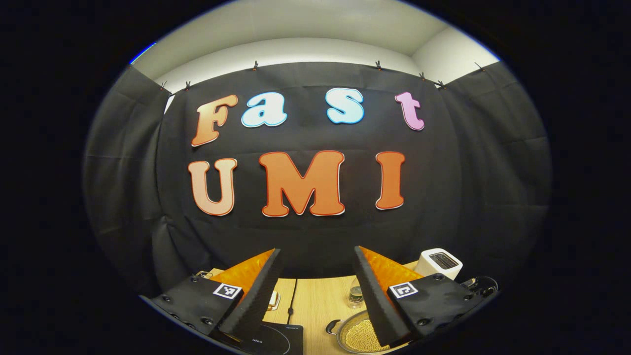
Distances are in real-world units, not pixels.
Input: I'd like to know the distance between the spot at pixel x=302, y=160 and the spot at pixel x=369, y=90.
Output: About 556 millimetres
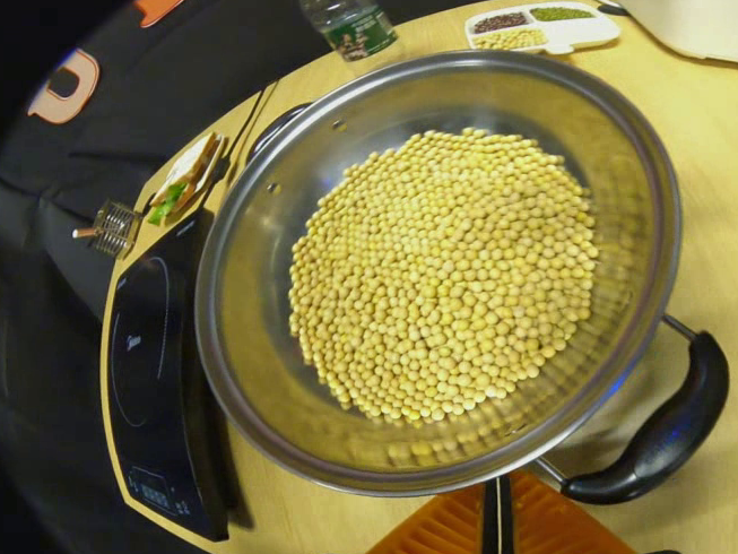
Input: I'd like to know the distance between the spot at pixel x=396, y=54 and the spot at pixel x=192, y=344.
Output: About 380 millimetres
